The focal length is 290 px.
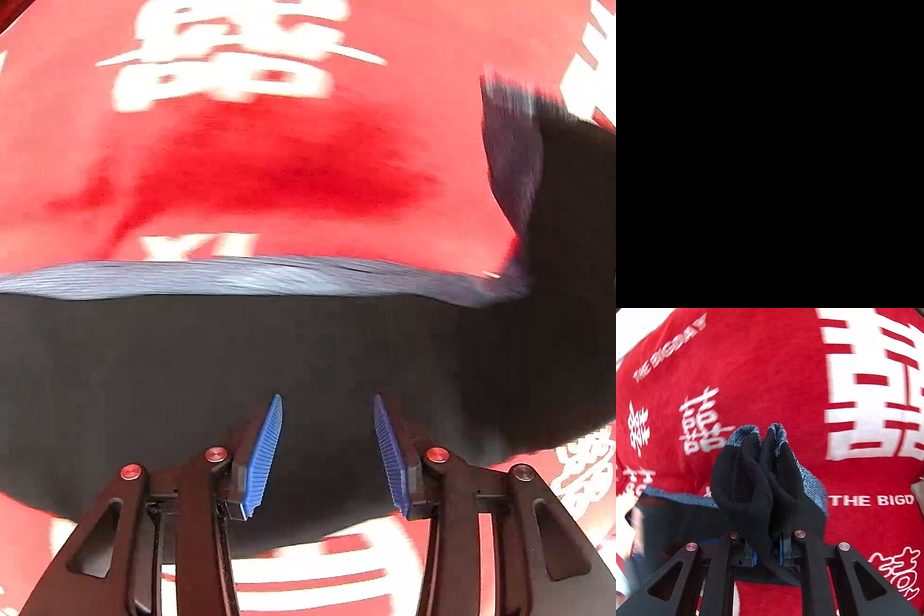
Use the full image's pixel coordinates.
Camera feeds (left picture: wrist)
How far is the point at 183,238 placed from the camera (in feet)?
0.740

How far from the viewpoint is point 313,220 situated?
246mm

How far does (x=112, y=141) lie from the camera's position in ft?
0.521

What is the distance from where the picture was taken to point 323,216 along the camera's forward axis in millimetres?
247

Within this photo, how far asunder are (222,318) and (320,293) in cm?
7.0

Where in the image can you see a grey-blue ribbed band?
(230, 278)

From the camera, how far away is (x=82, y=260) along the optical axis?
0.197 m

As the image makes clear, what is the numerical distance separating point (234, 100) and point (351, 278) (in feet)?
0.510

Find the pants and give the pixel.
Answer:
[586, 213]

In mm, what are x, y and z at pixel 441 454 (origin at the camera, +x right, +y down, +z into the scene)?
(37, 41, 69)

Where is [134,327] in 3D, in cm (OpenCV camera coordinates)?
(-12.0, 1.2, 17.6)

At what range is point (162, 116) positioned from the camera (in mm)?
155

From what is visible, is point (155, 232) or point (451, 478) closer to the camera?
point (451, 478)

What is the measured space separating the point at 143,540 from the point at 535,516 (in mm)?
94

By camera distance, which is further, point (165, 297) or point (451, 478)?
point (165, 297)

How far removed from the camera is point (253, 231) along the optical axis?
0.769 ft

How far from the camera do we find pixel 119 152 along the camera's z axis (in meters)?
0.168

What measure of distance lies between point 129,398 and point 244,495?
13.6 cm

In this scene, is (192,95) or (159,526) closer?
(159,526)
